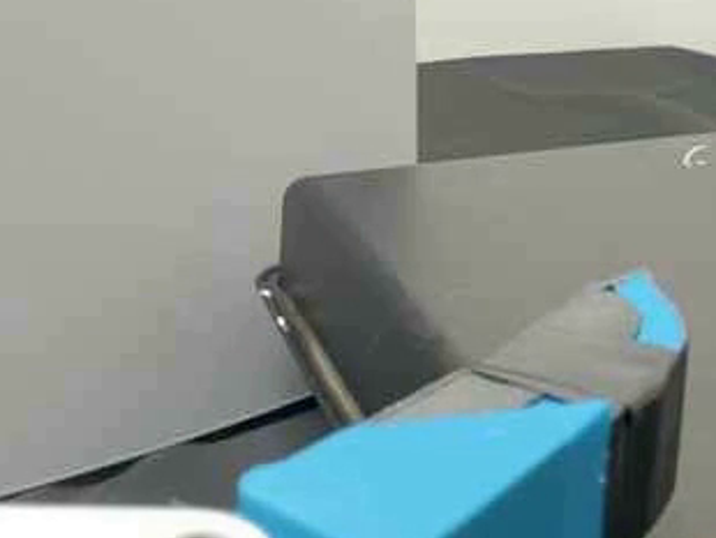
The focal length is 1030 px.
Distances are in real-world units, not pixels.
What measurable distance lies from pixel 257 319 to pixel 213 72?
0.362 feet

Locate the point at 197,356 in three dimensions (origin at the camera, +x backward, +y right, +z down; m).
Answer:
(-0.457, -0.067, 0.036)

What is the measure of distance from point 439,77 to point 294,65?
29.09 inches

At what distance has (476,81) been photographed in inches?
44.34

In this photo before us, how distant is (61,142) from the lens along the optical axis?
0.406 metres

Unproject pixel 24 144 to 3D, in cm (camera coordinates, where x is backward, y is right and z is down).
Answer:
(-40.1, -12.1, -4.7)

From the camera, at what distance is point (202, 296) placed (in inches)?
17.70

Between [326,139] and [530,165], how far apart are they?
0.090 metres

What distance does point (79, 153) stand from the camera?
410 mm

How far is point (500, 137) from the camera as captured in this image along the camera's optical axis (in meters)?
0.922

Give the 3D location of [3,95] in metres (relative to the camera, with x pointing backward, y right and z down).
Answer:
(-0.392, -0.125, -0.063)

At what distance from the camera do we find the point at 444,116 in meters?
0.995

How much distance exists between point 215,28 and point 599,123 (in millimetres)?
613

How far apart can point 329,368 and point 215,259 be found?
103mm

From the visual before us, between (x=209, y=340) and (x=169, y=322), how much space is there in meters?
0.019

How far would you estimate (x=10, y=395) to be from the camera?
16.89 inches

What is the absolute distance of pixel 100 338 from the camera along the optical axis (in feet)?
1.432

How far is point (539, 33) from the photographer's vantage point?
4.211 feet
